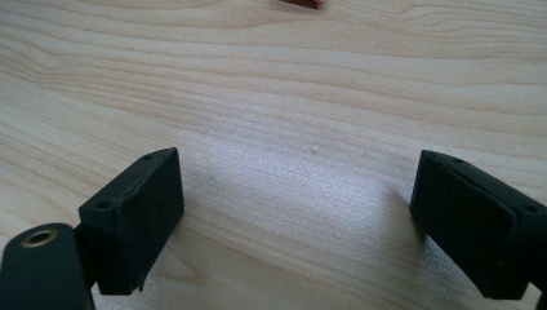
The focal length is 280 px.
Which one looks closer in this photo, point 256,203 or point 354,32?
point 256,203

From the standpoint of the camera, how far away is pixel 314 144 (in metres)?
0.112

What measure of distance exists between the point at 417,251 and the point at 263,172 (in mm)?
60

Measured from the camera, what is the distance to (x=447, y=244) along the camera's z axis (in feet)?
0.247

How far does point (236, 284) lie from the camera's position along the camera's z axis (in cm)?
9.0

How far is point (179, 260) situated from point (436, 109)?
0.119m

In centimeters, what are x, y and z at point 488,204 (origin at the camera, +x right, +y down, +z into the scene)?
(4.8, 1.1, 6.2)

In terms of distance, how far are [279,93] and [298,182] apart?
0.042 meters

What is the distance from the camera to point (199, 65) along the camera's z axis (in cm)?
13.1

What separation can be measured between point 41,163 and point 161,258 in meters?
0.064

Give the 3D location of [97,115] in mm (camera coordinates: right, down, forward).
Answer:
(-75, -17, 119)

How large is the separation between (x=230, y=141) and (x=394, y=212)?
0.220ft

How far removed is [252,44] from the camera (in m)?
0.137

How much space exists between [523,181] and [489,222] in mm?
64

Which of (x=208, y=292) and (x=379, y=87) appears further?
(x=379, y=87)

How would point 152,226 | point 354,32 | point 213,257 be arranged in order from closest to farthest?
1. point 152,226
2. point 213,257
3. point 354,32

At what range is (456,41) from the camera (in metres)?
0.139

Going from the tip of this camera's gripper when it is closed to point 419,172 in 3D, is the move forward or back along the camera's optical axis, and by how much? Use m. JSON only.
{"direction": "back", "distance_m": 0.027}

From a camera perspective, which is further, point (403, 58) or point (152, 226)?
point (403, 58)

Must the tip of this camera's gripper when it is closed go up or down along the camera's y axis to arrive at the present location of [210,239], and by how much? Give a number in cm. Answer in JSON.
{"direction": "down", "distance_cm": 2.2}

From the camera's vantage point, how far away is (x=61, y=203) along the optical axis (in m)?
0.102

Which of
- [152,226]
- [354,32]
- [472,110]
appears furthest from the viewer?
[354,32]

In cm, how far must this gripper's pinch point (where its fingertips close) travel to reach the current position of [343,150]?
2.1

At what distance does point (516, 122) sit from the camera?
0.118 metres

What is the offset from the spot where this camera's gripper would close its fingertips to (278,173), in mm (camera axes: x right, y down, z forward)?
(-7, 1, -6)

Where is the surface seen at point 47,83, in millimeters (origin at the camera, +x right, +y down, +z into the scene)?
(-103, -33, 127)

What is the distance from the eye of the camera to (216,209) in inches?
3.96
